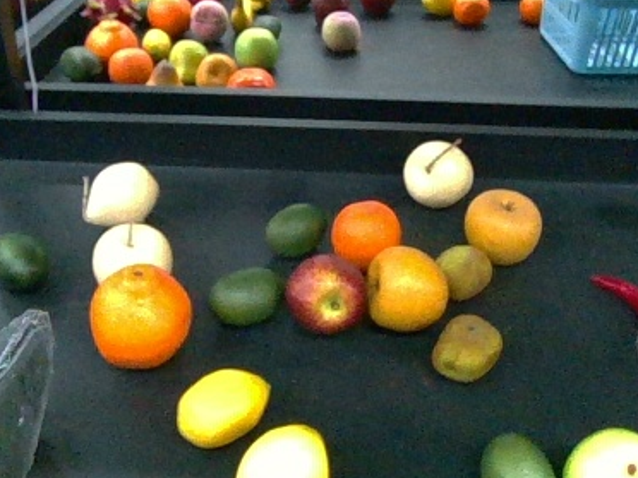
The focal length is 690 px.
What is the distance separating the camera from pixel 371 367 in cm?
67.6

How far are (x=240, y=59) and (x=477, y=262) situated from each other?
88.4 cm

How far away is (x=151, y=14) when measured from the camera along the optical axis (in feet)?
5.36

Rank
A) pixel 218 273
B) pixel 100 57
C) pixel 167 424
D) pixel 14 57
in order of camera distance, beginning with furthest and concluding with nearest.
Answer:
pixel 100 57 > pixel 14 57 > pixel 218 273 > pixel 167 424

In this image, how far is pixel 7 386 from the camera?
3.36 inches

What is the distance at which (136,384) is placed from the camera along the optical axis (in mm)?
649

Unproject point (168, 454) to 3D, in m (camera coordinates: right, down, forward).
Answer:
(-0.128, 0.182, 0.587)

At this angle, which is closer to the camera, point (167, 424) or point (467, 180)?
point (167, 424)

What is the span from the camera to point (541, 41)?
1.72 metres

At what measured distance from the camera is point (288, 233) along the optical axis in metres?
0.82

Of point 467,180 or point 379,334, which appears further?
point 467,180

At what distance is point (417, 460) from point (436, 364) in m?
0.10

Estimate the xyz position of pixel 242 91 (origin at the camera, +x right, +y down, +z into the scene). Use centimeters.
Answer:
(-13.0, -25.1, 114.0)

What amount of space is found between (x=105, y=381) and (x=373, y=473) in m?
0.26

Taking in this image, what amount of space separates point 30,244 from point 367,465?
0.43 metres

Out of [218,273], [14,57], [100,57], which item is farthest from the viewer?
[100,57]

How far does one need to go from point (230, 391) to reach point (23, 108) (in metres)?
0.67

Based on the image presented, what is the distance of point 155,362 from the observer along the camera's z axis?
0.65m

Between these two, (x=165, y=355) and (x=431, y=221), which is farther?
(x=431, y=221)

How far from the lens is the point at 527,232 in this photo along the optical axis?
808mm

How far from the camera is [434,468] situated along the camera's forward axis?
23.13 inches

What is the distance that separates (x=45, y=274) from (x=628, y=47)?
1.36 m

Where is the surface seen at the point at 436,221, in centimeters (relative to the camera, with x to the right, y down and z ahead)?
(15.5, -2.4, 92.0)
